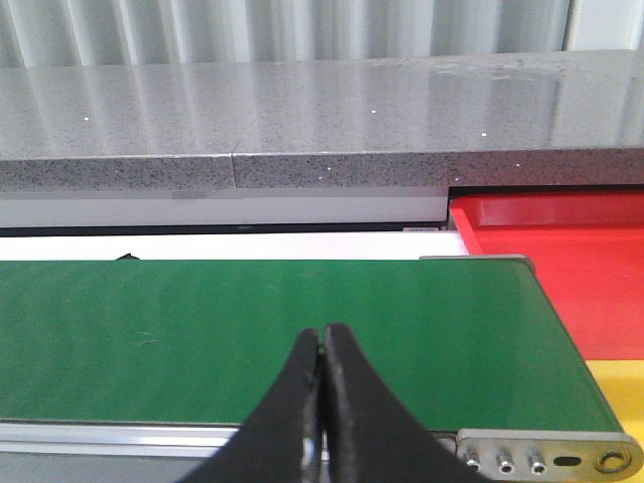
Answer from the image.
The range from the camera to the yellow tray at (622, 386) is 30.3cm.
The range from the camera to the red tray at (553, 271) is 46.4cm.
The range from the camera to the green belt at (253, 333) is 29.2cm.
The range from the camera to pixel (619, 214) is 51.5cm.
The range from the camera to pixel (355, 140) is 53.4cm.
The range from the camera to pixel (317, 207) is 54.5cm.
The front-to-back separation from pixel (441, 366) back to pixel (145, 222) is 30.5cm.
